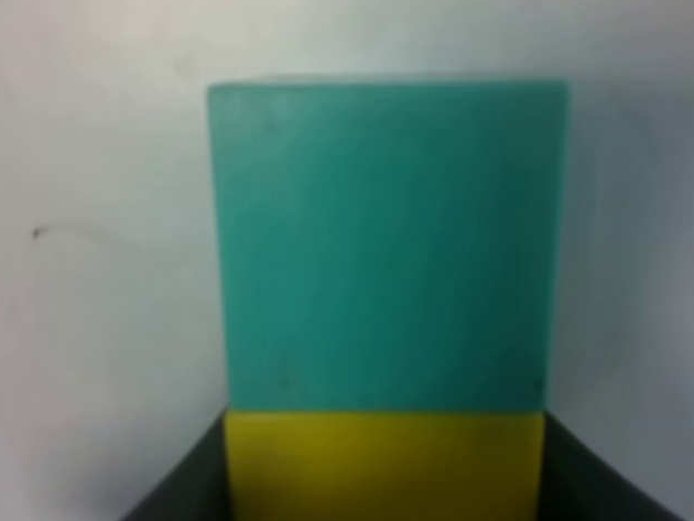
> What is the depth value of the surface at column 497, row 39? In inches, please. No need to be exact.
4in.
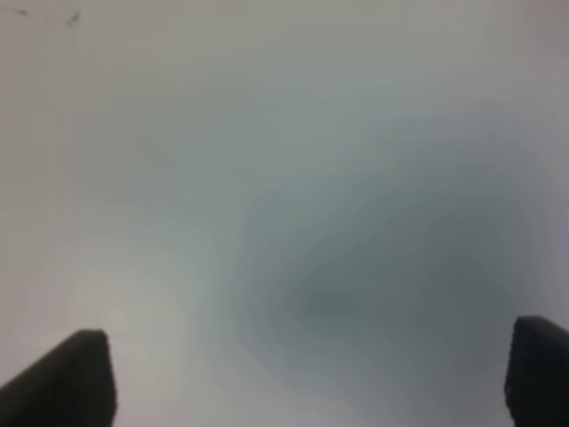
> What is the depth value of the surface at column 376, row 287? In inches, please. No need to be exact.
12in.
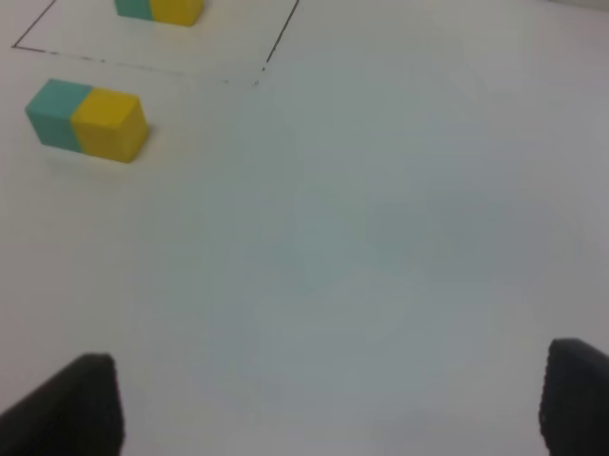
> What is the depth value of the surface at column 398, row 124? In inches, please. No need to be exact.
20in.
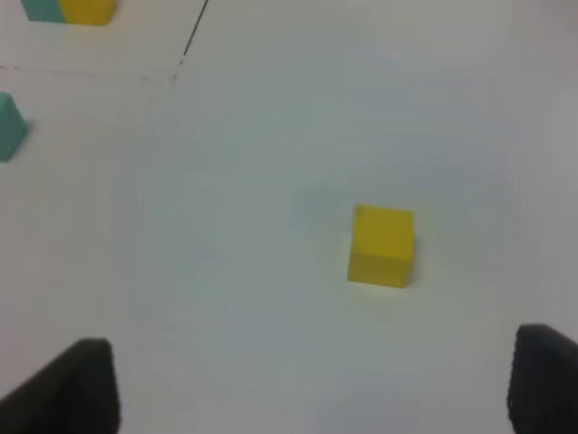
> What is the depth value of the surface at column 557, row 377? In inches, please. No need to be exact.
4in.
